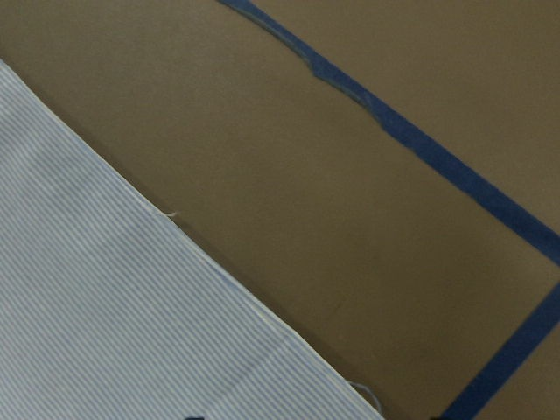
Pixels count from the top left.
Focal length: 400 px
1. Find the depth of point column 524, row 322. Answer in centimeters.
About 16.6 centimeters.
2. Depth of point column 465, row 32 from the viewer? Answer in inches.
That's 7.1 inches.
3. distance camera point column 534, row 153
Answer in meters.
About 0.172 meters from the camera.
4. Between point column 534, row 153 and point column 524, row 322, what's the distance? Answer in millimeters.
Approximately 71 millimeters.
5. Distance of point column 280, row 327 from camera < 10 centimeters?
nope
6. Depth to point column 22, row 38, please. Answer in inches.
Depth: 8.6 inches.
